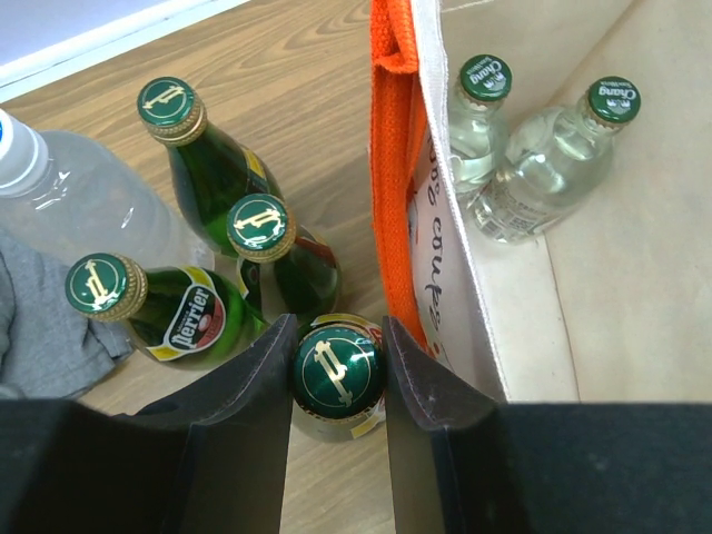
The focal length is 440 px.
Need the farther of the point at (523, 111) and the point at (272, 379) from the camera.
point at (523, 111)

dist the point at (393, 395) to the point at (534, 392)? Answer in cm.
30.8

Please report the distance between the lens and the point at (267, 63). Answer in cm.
41.0

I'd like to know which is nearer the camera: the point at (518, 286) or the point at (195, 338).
point at (195, 338)

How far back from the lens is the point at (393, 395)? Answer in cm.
8.2

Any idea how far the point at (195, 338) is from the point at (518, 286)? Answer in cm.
26.2

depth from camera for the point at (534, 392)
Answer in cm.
34.9

